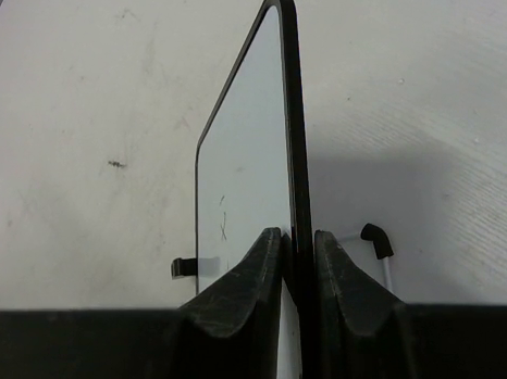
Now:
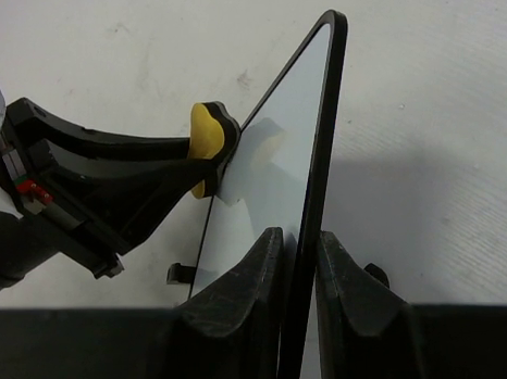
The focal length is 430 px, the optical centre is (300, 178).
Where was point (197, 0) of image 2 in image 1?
out of view
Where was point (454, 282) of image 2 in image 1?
[453, 259]
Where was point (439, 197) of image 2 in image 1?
[438, 172]
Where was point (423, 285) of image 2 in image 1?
[422, 261]
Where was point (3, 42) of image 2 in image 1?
[19, 33]
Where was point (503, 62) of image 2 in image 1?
[505, 31]
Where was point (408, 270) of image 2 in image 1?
[407, 247]
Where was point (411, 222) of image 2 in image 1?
[410, 198]
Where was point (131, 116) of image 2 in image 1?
[138, 101]
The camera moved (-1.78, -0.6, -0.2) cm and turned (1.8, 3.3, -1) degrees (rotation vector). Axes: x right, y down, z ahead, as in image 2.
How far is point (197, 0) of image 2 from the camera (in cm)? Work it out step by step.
In image 1: out of view, so can't triangulate
Depth by eye ≈ 40.7 cm
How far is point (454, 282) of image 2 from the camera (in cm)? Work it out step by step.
In image 1: (453, 259)
Lens distortion: small
With the camera's turn undone = (453, 259) rotated by (-1.8, -3.3, 1) degrees = (425, 274)
Disparity in x = 425 - 454 = -29 px
Pixels from centre = 425 - 300 = 125 px
Depth = (focal length · move right - pixels from centre · move ahead) / disparity = (430 · (-1.78) - 125 · (-0.2)) / (-29) = (-765.4 - (-25)) / (-29) = -740.4 / (-29) = 25.5 cm
